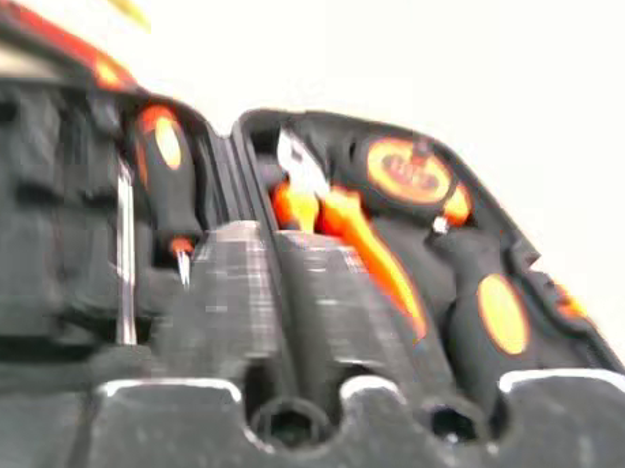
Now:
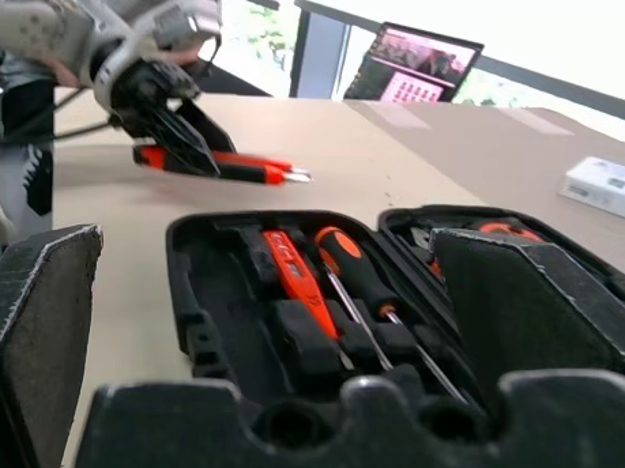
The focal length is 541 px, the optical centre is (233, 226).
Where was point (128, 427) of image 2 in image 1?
on the gripper
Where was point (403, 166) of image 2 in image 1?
[333, 55]
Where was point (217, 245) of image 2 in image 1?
out of view
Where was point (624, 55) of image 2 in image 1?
out of view
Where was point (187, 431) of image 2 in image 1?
on the gripper
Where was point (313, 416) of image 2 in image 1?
on the gripper
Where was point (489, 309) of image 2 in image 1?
on the gripper
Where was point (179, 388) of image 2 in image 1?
on the gripper
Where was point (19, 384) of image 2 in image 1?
on the gripper
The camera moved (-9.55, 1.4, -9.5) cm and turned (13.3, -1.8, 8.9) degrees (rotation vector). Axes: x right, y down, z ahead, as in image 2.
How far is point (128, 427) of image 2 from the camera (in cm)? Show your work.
Same point in image 1: it moves with the camera, so can't triangulate
Estimated depth: about 4.8 cm
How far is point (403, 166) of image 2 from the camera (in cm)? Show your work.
Same point in image 1: (333, 55)
Lens distortion: small
With the camera's turn undone = (333, 55) rotated by (-13.3, 1.8, -8.9) degrees = (328, 171)
Disparity in x = 328 - 403 = -75 px
Pixels from centre = 328 - 233 = 95 px
Depth = (focal length * move right - pixels from centre * move ahead) / disparity = (541 * (-9.55) - 95 * (-9.5)) / (-75) = (-5166.55 - (-902.5)) / (-75) = -4264.05 / (-75) = 56.9 cm
